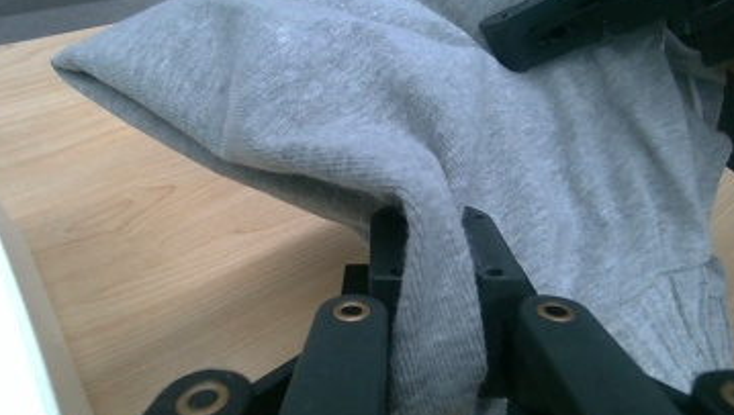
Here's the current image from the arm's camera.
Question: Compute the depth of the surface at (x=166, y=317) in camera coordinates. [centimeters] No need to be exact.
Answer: Approximately 23 centimeters.

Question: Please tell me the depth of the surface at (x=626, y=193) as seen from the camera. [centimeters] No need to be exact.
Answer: It's roughly 15 centimeters from the lens.

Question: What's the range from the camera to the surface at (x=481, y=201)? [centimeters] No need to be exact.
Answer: 12 centimeters, roughly.

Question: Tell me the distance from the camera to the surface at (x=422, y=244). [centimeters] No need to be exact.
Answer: That's 8 centimeters.

